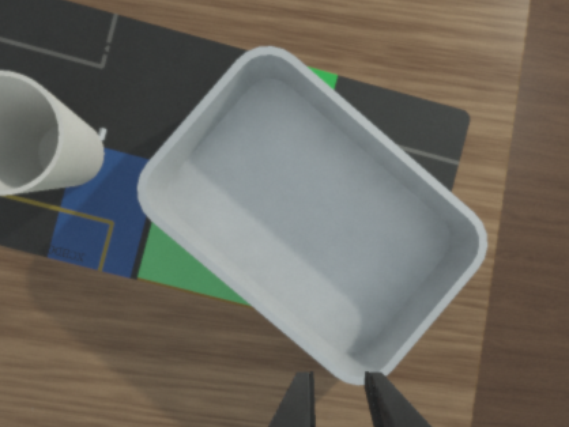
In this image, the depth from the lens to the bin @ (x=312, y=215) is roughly 41.4 centimetres.
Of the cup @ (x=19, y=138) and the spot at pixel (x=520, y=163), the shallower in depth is the cup @ (x=19, y=138).
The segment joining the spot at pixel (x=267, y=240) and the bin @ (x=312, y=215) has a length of 4.5 centimetres.
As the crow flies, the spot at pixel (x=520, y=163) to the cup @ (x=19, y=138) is 126.9 centimetres.
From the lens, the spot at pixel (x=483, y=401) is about 130.2 centimetres away.
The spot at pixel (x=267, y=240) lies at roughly 41.4 centimetres from the camera.
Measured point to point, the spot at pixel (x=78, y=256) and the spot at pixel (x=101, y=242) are 2.3 centimetres apart.
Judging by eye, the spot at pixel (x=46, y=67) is 41.7 centimetres from the camera.
